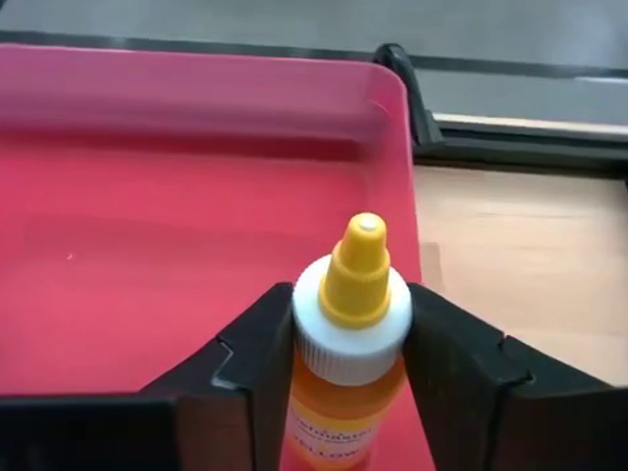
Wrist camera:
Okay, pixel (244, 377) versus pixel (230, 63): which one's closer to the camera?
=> The nearer one is pixel (244, 377).
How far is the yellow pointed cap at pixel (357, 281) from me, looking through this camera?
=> Roughly 8.6 centimetres from the viewpoint.
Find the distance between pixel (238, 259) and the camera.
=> Roughly 22.2 centimetres from the viewpoint.
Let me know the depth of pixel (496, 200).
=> Estimated at 24.5 centimetres.
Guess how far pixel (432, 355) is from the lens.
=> That's 8.7 centimetres.
